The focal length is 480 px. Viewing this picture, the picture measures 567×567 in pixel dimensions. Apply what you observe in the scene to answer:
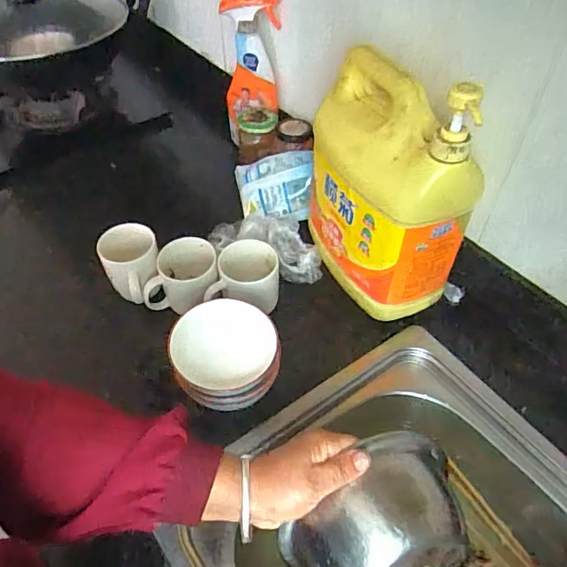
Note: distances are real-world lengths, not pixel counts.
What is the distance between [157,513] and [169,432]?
0.061 m

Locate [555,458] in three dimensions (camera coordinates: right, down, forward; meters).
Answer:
(0.291, 0.187, 0.516)

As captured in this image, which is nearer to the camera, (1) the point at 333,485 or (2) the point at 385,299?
(1) the point at 333,485

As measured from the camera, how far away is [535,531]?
1.792ft

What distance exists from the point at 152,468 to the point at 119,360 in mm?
288

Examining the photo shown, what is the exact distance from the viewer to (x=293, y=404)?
1.792 ft

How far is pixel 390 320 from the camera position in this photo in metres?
0.628

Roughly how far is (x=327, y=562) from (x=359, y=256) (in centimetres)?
32.5

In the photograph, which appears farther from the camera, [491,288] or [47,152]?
[47,152]

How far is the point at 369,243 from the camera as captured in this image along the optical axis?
54.4 cm

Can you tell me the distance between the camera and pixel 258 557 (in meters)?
0.527

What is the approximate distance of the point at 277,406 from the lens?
0.546m

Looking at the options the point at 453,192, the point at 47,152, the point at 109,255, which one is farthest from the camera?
the point at 47,152

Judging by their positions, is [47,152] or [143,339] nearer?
[143,339]

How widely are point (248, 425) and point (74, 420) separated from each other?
223mm

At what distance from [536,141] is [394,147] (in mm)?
143

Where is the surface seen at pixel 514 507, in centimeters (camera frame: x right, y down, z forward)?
(27.0, 26.2, 56.2)

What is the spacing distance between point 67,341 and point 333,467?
417 mm

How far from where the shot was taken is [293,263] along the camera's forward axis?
66.8 cm

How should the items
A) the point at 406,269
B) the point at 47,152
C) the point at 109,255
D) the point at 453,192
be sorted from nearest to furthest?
the point at 453,192 < the point at 406,269 < the point at 109,255 < the point at 47,152

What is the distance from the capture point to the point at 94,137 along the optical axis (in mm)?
909

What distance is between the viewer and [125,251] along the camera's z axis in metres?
0.600

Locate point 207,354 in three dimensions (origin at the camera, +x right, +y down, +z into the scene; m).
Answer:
(-0.083, 0.077, 0.513)
